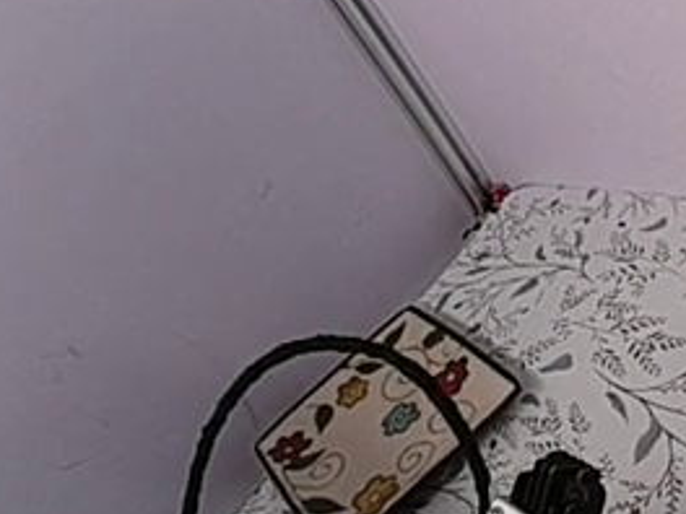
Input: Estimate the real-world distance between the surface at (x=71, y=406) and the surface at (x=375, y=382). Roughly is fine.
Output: It comes to 29 cm.
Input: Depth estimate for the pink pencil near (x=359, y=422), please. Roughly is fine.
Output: No pink pencil in view, so I can't say.
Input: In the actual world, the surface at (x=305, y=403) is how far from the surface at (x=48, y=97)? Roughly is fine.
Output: About 38 cm.
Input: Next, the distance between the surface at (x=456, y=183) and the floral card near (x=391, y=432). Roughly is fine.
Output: Around 35 cm, point to point.
